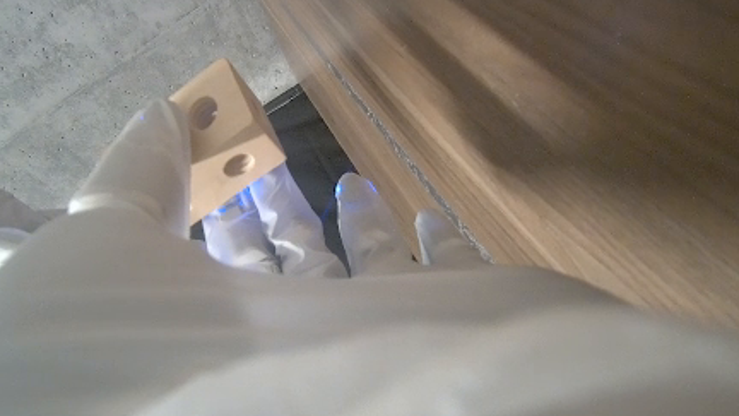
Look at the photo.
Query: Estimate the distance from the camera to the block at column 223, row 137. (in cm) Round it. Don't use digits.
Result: Thirteen centimetres
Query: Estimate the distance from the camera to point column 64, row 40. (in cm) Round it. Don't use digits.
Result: Sixty-three centimetres
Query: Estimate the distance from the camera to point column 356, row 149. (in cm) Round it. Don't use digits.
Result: Fifty-nine centimetres
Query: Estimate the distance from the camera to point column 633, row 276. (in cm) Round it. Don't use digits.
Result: Sixteen centimetres
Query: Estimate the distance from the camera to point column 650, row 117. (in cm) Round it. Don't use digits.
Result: Twelve centimetres
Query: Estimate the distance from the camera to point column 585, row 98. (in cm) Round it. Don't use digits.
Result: Fourteen centimetres
